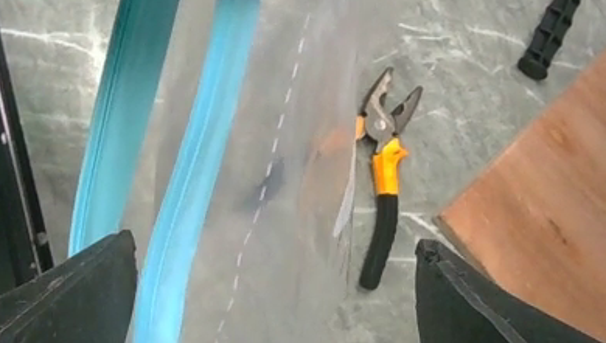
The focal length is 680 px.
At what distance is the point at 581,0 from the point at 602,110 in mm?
93

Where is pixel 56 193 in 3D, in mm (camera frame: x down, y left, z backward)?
(12, 139, -380)

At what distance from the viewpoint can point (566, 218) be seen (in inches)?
17.86

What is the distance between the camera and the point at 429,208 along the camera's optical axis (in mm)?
441

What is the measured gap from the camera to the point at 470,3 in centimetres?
48.4

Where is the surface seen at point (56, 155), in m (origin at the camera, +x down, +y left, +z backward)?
(-0.009, 0.141, -0.384)

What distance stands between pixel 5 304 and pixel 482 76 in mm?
419

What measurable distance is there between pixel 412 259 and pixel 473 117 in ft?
0.363

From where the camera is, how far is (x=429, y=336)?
12.8 centimetres

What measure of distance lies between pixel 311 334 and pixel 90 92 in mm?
194

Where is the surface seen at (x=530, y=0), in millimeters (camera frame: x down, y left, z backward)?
(-127, -169, -500)

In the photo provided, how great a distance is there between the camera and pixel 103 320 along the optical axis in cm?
12.4

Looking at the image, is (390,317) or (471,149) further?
(471,149)

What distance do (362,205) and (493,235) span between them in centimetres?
8.8

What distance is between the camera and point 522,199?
0.448m

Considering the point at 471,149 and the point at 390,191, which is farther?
the point at 471,149

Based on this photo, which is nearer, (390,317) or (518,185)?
(390,317)

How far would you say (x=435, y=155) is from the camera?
451mm

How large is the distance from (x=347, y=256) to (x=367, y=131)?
0.080m

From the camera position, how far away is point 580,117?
47.4 cm

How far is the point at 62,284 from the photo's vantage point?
10.9 centimetres
